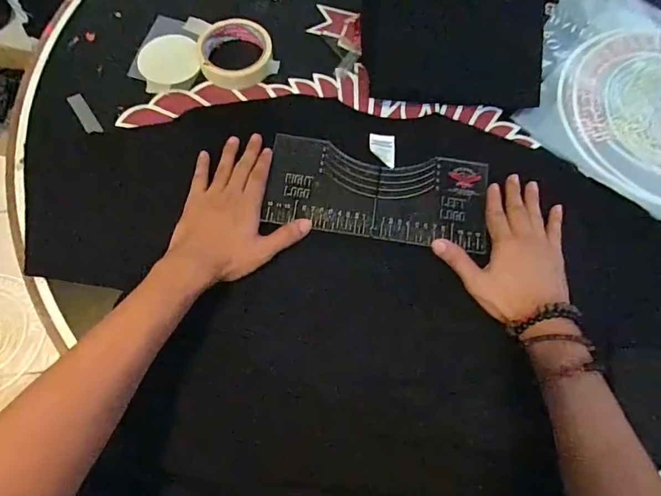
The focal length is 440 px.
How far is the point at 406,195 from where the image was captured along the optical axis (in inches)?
20.45

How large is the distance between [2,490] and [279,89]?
491 mm

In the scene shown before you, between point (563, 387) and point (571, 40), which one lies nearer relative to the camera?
point (563, 387)

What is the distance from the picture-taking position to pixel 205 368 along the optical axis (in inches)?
17.60

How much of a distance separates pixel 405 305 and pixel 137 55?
471 mm

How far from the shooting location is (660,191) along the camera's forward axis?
21.99 inches

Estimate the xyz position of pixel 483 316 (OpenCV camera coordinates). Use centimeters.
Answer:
(15.8, 7.1, 45.5)

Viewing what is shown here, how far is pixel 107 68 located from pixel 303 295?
0.40 m

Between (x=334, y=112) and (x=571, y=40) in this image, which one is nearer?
(x=334, y=112)

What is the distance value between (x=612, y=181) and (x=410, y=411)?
0.39 metres

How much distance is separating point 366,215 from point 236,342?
20.2 centimetres

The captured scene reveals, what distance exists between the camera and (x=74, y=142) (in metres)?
0.52

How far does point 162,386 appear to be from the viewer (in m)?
0.43

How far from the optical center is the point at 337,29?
61.6cm

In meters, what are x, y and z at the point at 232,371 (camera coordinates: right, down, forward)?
(-0.102, 0.128, 0.455)

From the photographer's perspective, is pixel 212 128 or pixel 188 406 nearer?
pixel 188 406

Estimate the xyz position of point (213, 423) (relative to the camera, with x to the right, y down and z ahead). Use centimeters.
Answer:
(-11.5, 17.3, 43.4)

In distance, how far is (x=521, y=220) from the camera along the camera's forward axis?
0.49 meters

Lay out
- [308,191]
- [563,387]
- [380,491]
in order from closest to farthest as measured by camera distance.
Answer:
[563,387], [380,491], [308,191]

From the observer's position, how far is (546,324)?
16.36 inches

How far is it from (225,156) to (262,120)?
7.0cm

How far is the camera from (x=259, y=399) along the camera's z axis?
1.490 ft

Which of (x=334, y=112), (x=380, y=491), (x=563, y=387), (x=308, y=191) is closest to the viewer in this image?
(x=563, y=387)
